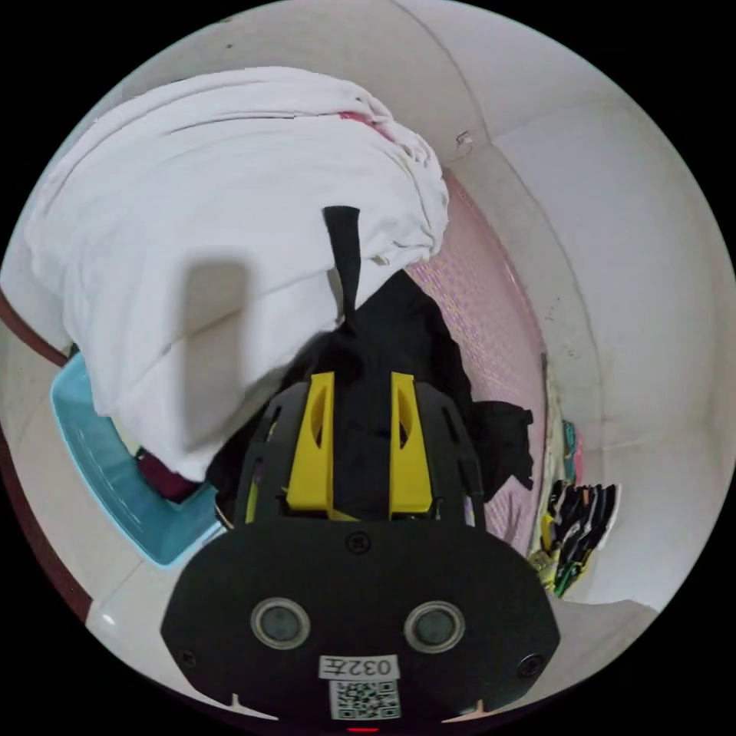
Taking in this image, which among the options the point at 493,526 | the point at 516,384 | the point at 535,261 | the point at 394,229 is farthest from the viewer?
the point at 535,261

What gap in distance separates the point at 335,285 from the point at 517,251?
77.99 inches

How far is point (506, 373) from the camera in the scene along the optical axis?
822mm

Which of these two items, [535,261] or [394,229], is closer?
[394,229]

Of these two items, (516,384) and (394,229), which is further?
(516,384)

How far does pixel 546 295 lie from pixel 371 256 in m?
2.049

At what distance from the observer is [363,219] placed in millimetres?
241

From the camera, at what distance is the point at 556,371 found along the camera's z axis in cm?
180.0

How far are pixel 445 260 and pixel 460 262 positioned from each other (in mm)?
173

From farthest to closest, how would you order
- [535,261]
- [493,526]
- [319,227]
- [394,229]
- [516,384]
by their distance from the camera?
[535,261], [516,384], [493,526], [394,229], [319,227]

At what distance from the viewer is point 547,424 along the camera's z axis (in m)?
1.262

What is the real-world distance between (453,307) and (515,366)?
616mm

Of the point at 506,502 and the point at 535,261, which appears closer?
the point at 506,502

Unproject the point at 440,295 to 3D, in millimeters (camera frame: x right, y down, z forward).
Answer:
(208, -210, 589)

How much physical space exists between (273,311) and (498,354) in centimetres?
87.6

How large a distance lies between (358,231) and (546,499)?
1578 millimetres

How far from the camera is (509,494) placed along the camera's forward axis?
0.625 m

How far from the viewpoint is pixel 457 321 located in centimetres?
61.9

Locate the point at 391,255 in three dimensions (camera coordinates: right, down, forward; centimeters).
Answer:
(3.7, -18.4, 32.6)

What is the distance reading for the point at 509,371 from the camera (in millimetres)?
860

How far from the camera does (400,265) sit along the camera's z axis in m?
0.385

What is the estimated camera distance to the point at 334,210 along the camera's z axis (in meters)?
0.202

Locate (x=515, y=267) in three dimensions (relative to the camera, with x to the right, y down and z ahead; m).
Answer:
(1.309, -0.904, 1.545)
